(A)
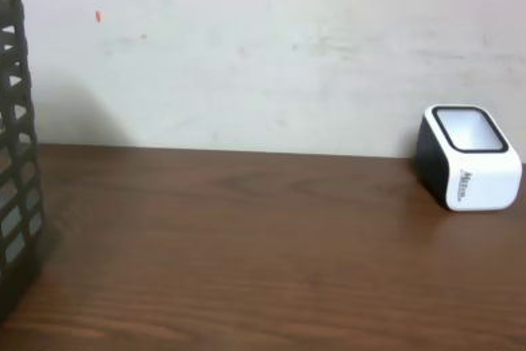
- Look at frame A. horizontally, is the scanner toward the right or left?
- right
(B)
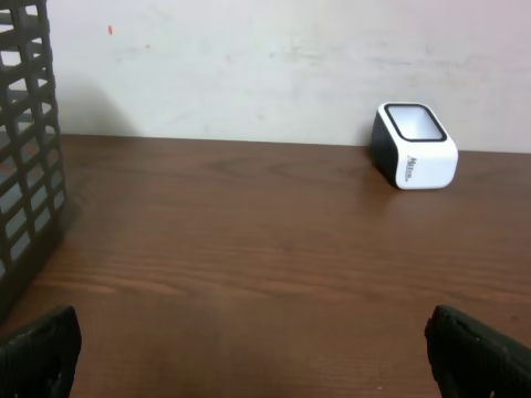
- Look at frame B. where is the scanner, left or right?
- right
